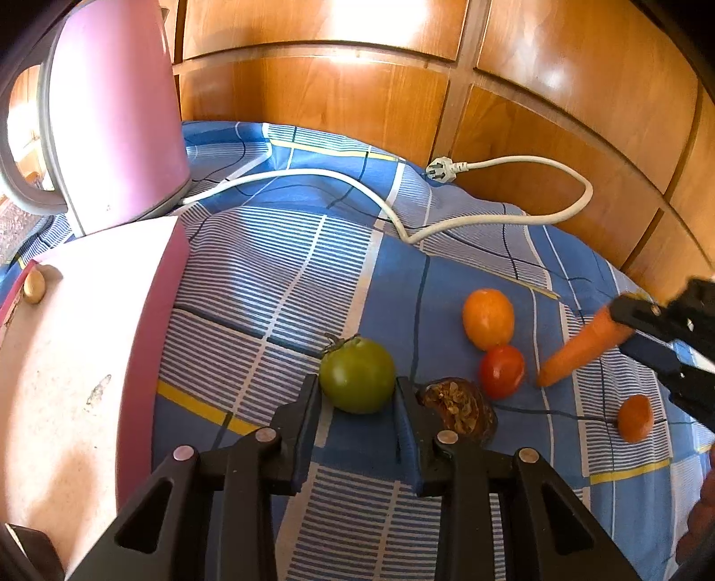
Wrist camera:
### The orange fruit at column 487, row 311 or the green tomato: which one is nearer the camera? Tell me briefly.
The green tomato is nearer.

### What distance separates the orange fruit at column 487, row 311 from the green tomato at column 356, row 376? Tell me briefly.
It comes to 3.5 in.

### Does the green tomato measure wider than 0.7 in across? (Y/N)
Y

